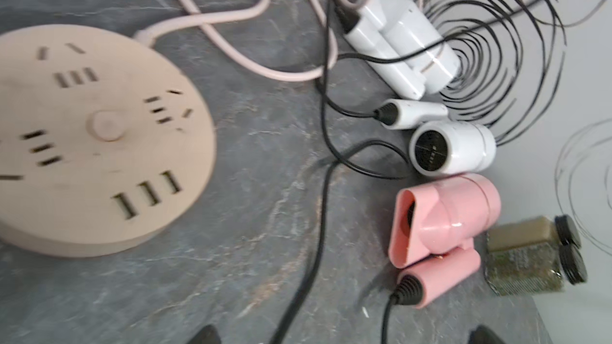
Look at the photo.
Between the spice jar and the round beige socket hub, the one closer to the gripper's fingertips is the round beige socket hub.
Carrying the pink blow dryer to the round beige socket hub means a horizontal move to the left in the frame.
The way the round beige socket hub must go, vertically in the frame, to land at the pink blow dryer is down.
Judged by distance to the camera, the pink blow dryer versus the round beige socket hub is farther.
